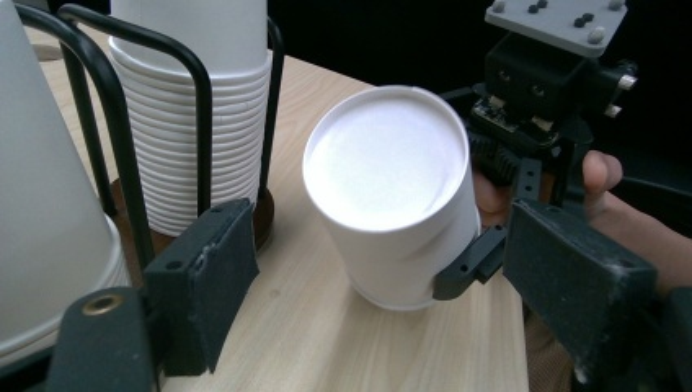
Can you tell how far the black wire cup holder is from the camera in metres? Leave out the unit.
0.103
